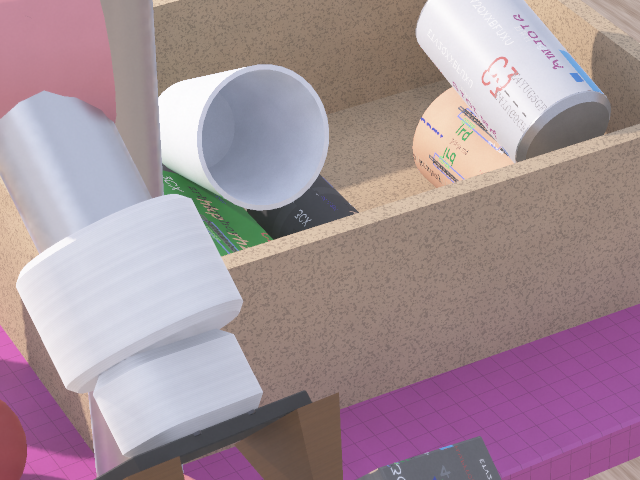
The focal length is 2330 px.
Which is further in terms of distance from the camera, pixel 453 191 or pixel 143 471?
pixel 453 191

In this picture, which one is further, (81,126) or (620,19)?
(620,19)

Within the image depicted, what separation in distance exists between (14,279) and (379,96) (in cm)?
36.2

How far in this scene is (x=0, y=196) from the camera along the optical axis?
132.1cm

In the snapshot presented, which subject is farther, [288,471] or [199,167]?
[199,167]

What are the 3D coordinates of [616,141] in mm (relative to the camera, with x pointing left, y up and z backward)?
(-170, 56, -1333)

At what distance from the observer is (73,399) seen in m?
1.306

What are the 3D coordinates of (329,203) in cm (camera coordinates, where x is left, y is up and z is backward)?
(-0.6, 2.2, -140.5)

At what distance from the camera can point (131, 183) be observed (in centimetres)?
81.5

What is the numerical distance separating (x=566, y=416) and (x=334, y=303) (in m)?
0.150

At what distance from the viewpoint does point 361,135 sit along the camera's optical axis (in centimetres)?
157.0

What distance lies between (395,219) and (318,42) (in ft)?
1.020

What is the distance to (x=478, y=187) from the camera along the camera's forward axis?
1.297 meters

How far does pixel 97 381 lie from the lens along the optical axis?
0.799 metres

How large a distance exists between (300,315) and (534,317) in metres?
0.164

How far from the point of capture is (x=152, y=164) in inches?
42.06

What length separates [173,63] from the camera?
1511 mm

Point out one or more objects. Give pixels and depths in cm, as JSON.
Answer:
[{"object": "can", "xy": [513, 74], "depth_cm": 135.3}]
